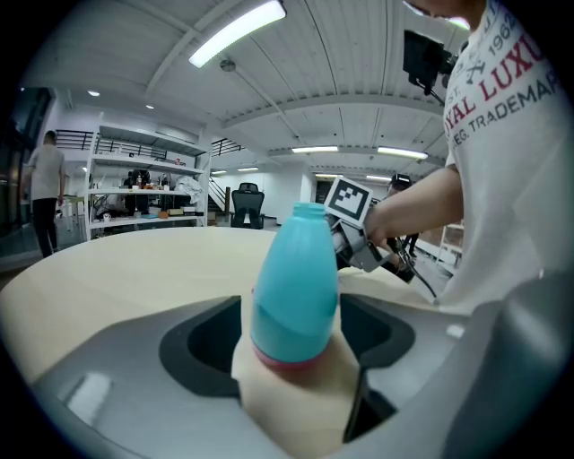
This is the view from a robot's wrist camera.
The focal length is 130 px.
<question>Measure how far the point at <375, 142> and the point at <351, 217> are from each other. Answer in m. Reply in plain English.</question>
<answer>Best guess: 4.03 metres.</answer>
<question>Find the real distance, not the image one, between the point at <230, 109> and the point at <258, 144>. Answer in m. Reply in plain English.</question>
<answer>approx 1.75 metres</answer>
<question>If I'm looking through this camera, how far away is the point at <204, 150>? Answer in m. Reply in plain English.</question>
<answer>2.01 metres or so.</answer>
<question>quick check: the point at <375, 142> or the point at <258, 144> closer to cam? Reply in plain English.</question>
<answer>Should be the point at <375, 142>.</answer>
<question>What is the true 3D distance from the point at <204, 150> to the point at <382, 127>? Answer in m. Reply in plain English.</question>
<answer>I'd say 3.58 metres.</answer>
